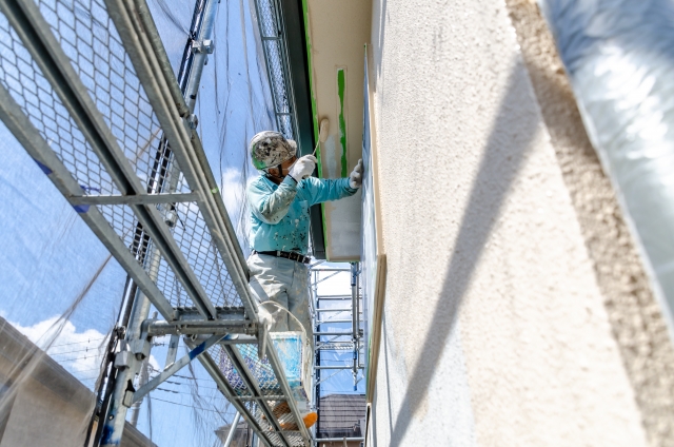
What would you say the width of the metal bracket at (175, 368) is, in meters? Digits only.
Answer:
0.04
What would you say the width of the black belt at (286, 255) is, in meters? Digits only.
Answer:
0.04
What would you say the width of the hard hat at (271, 149) is, in meters? Digits only.
Answer:
0.21
